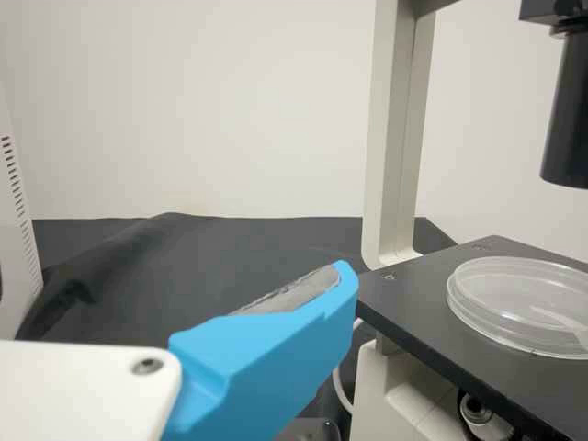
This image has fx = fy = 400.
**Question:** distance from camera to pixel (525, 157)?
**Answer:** 735 mm from the camera.

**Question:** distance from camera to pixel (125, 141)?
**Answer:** 759 mm from the camera.

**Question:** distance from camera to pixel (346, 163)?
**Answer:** 754 mm from the camera.

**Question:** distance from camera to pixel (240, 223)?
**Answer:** 686 mm from the camera.

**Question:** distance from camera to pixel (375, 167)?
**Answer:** 303 mm from the camera.

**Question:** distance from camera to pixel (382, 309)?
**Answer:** 228 mm from the camera.

